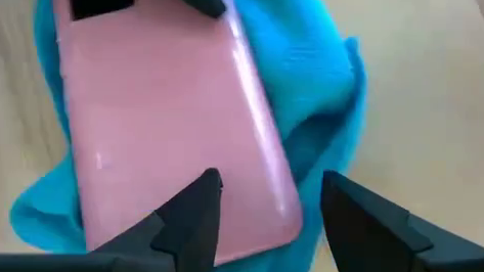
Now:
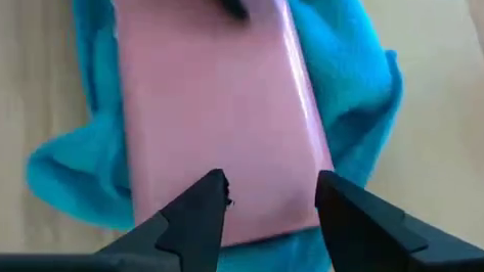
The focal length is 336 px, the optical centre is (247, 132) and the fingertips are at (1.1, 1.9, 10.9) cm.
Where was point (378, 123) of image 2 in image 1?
[344, 123]
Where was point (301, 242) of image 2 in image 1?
[273, 262]
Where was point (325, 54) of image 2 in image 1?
[278, 58]
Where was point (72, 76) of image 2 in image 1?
[56, 126]
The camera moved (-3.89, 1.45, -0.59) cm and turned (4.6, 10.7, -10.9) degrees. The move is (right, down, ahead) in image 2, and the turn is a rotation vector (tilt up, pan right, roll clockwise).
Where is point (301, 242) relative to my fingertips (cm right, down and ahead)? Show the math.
Match in image 1: (273, 262)
Lens distortion: small
Corrected for the turn = (273, 262) rotated by (-4.6, -10.7, 10.9) degrees = (181, 292)
Parallax in x = 181 - 301 = -120 px
Pixels from centre = 181 - 247 = -66 px
Depth = (focal length * move right - pixels from centre * move ahead) / parallax = (336 * (-3.89) - (-66) * (-0.59)) / (-120) = (-1307.04 - 38.94) / (-120) = -1345.98 / (-120) = 11.2 cm
Right of the camera = (x - centre x) * depth / focal length = (301 - 247) * 11.2 / 336 = 1.8 cm
Down from the camera = (y - centre y) * depth / focal length = (242 - 132) * 11.2 / 336 = 3.7 cm
Offset = (right, down, depth) - fingertips = (1.8, 3.7, 11.2) - (1.1, 1.9, 10.9) = (0.7, 1.8, 0.3) cm
Between the fingers? maybe
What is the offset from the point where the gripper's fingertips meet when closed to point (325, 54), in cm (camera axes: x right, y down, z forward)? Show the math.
Match in image 1: (278, 58)
Lens distortion: small
Corrected for the turn = (278, 58) rotated by (-4.6, -10.7, 10.9) degrees = (226, 87)
Parallax in x = 226 - 325 = -99 px
Pixels from centre = 226 - 247 = -21 px
Depth = (focal length * move right - pixels from centre * move ahead) / parallax = (336 * (-3.89) - (-21) * (-0.59)) / (-99) = (-1307.04 - 12.39) / (-99) = -1319.43 / (-99) = 13.3 cm
Right of the camera = (x - centre x) * depth / focal length = (325 - 247) * 13.3 / 336 = 3.1 cm
Down from the camera = (y - centre y) * depth / focal length = (54 - 132) * 13.3 / 336 = -3.1 cm
Offset = (right, down, depth) - fingertips = (3.1, -3.1, 13.3) - (1.1, 1.9, 10.9) = (2.0, -5.0, 2.4) cm
Between the fingers? no
